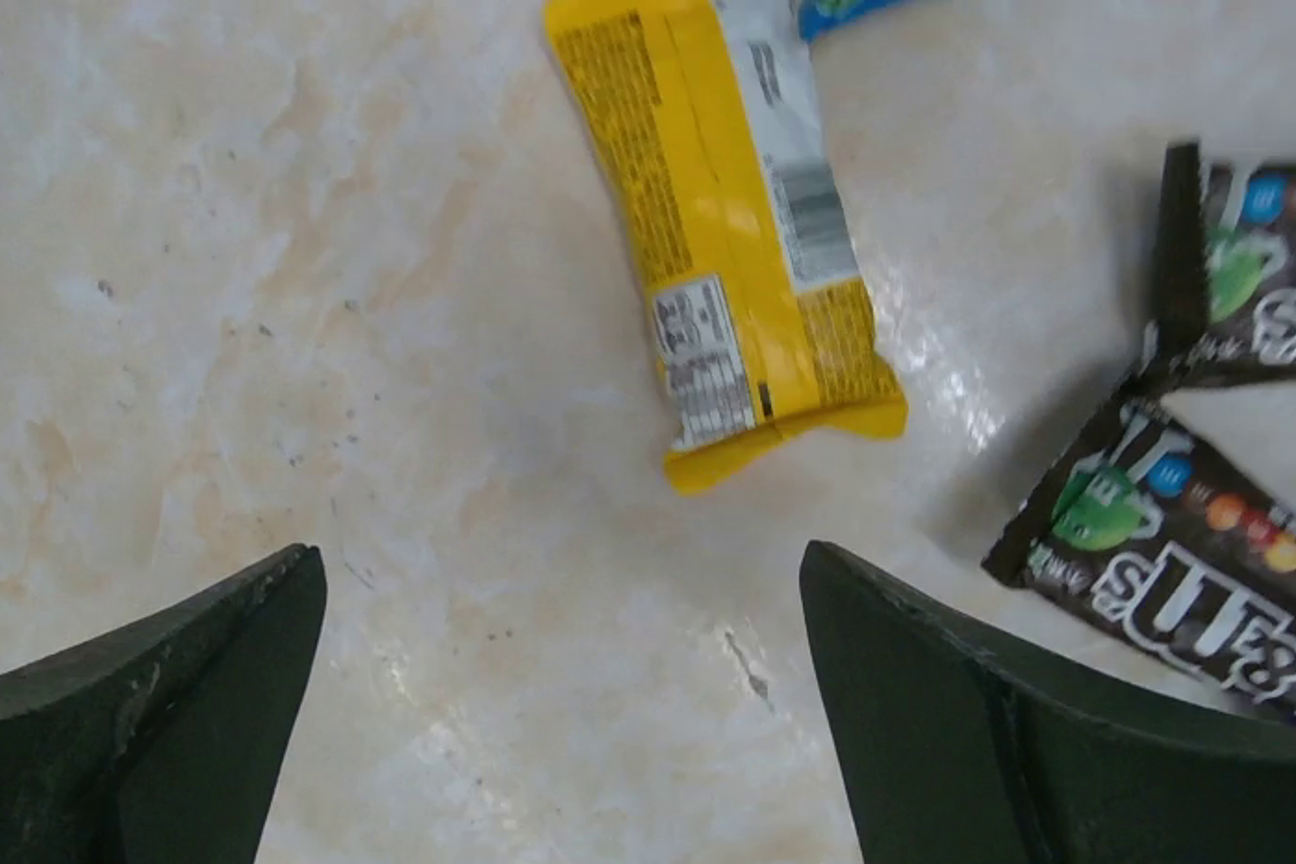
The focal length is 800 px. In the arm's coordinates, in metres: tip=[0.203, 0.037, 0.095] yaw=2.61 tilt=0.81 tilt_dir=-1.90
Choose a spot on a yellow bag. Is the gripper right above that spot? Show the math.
Yellow bag: at (688, 69)
Going straight down, the gripper lands at: (628, 497)
Gap right in the picture ~ 0.018 m
Gap up in the picture ~ 0.109 m
Picture right, in the arm's axes = (cos(yaw), sin(yaw)) = (cos(2.61), sin(2.61)) = (-0.862, 0.507)
Picture up, in the arm's axes = (-sin(yaw), cos(yaw)) = (-0.507, -0.862)
Move = gap right * picture right + gap up * picture up = 0.018 * (-0.862, 0.507) + 0.109 * (-0.507, -0.862) = (-0.071, -0.085) m
Target = tip + move = (0.203, 0.037) + (-0.071, -0.085) = (0.132, -0.048) m
Distance to move = sqrt((-0.071)**2 + (-0.085)**2) = 0.111 m
Lined up (within 0.02 m)? 0.111 >= 0.02, so no
